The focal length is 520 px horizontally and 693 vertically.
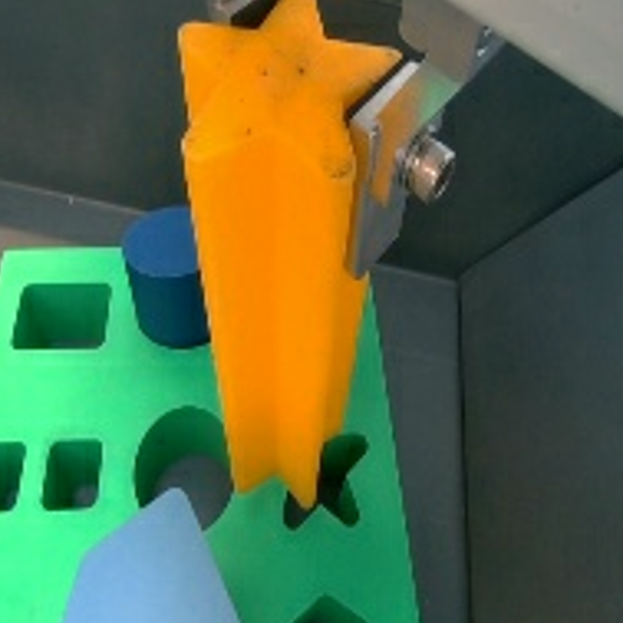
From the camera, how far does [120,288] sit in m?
0.307

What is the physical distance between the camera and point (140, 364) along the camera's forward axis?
0.943 ft

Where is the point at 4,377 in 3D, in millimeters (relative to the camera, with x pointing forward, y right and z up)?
(274, -168, -27)

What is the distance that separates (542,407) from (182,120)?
0.272 metres

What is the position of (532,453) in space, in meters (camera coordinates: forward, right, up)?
(0.305, 0.127, -0.061)

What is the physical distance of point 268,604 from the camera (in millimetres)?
244

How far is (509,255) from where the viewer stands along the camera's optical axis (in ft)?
1.216

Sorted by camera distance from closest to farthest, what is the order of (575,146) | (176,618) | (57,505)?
(176,618), (57,505), (575,146)

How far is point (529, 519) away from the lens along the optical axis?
0.292 m

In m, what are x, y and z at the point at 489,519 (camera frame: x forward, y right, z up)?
(0.309, 0.104, -0.091)

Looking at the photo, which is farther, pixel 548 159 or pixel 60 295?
pixel 548 159

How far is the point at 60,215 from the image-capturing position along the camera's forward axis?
38.6cm

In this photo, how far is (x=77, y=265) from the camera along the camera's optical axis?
311 mm

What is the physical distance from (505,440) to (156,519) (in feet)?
0.769

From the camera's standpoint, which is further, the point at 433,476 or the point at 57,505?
the point at 433,476

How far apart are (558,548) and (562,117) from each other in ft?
0.632

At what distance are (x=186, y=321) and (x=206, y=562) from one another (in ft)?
0.465

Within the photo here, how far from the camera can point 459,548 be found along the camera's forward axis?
1.036 feet

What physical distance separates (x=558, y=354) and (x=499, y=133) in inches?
4.37

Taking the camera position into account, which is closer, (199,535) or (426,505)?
(199,535)

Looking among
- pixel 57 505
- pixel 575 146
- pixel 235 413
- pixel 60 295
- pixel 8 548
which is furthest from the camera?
pixel 575 146

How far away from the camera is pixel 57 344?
336 millimetres

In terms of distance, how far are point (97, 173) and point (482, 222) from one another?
0.943 feet
